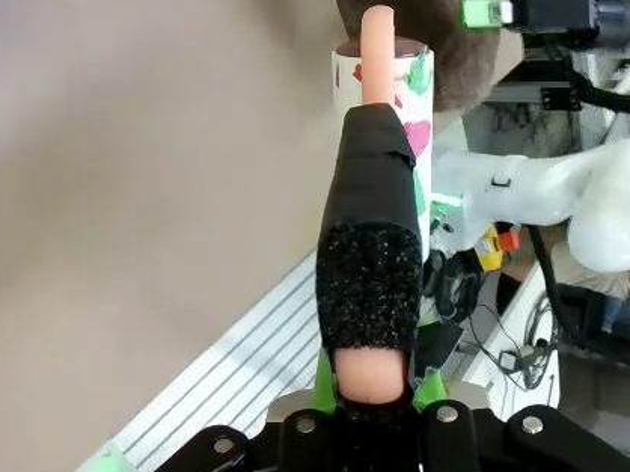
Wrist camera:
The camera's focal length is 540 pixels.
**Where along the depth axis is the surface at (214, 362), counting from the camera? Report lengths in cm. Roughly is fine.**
69 cm

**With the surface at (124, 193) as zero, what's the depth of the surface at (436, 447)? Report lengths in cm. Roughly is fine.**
-32 cm

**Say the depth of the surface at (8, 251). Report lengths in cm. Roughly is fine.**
35 cm

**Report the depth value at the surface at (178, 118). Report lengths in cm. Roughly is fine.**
44 cm

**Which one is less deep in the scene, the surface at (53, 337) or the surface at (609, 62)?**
the surface at (53, 337)

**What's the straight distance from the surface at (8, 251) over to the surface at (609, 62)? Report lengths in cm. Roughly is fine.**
222 cm

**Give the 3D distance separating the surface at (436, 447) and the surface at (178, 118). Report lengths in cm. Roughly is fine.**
39 cm

